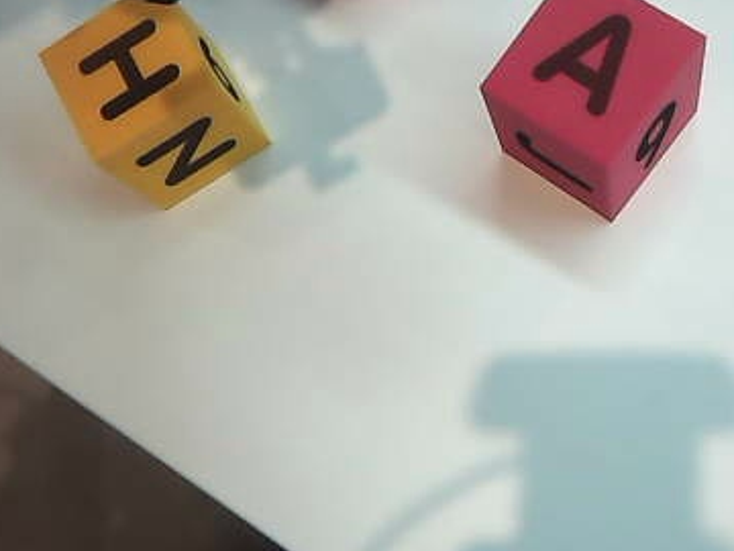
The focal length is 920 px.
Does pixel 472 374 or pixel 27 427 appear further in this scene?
pixel 27 427

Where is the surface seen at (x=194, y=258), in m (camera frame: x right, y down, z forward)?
(-0.066, -0.006, 0.367)

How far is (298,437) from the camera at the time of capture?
33.6 centimetres

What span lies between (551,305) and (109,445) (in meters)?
0.997

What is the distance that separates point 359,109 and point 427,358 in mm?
102

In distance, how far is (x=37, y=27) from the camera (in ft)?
1.364

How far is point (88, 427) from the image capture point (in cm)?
122.9

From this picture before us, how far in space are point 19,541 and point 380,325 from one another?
3.398 feet

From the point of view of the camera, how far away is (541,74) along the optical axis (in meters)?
0.292

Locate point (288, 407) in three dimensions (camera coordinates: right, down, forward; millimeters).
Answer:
(-29, 48, 340)

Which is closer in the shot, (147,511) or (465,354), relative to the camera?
(465,354)

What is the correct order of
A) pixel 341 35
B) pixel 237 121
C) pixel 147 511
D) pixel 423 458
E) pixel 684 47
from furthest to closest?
pixel 147 511, pixel 341 35, pixel 237 121, pixel 423 458, pixel 684 47

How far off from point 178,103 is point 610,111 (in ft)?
0.471

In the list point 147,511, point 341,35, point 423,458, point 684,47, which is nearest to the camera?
point 684,47

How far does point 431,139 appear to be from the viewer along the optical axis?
0.352m

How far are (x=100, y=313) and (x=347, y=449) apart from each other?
115mm

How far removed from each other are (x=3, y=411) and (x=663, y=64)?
1164 mm

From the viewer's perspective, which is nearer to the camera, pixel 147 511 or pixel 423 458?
pixel 423 458

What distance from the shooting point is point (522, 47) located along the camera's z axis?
11.63 inches

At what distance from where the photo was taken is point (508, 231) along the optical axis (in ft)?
1.096

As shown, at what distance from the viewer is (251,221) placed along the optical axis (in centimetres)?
36.4

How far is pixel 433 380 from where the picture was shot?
1.074 feet

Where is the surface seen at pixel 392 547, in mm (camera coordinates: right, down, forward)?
(9, 94, 316)
